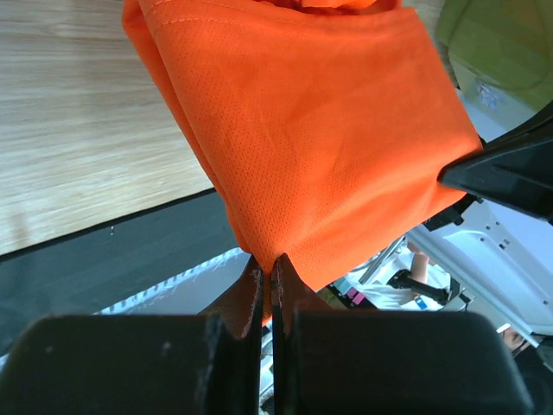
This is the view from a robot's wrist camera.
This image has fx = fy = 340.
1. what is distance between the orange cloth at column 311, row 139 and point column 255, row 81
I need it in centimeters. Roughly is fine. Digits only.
4
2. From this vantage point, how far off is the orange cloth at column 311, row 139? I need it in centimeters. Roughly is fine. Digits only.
16
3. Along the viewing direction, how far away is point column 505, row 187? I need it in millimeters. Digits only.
251
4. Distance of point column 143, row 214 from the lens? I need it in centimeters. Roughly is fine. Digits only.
26
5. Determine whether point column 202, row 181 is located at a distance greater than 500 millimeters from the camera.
no
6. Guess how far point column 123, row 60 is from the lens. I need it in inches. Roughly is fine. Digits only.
7
